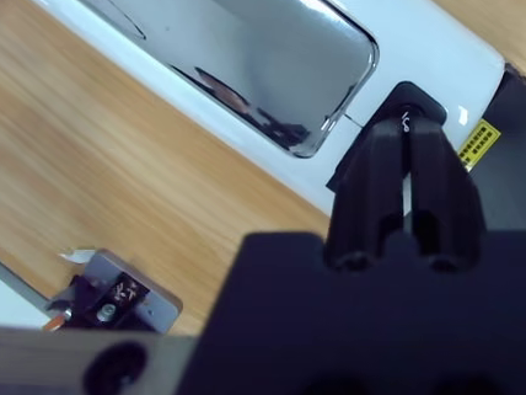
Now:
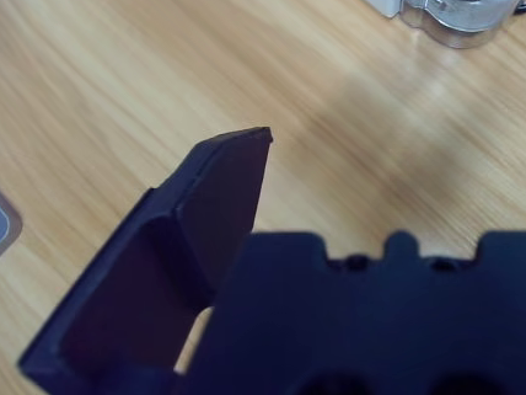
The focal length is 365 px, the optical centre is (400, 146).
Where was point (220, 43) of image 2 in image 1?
[269, 185]
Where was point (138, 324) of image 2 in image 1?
on the gripper
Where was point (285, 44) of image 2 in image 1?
hidden
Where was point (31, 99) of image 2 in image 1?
[156, 230]
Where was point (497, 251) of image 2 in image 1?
on the gripper
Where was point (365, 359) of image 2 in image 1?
on the gripper
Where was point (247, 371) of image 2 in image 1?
on the gripper
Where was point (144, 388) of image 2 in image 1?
on the gripper
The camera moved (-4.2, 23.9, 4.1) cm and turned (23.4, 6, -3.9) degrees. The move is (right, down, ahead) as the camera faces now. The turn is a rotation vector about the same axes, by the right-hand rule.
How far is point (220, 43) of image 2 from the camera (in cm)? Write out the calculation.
Match in image 1: (269, 185)
Lens distortion: small
Without the rotation = (269, 185) rotated by (-23.4, -6, 3.9) degrees = (193, 346)
Parallax in y = 346 - 43 = 303 px
Pixels from centre = 346 - 146 = 200 px
Depth = (focal length * move down - pixels from centre * move ahead) / parallax = (365 * 23.9 - 200 * 4.1) / 303 = (8723.5 - 820) / 303 = 7903.5 / 303 = 26.1 cm
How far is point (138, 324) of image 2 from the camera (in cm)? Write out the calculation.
Match in image 1: it moves with the camera, so can't triangulate
Estimated depth: about 6.7 cm
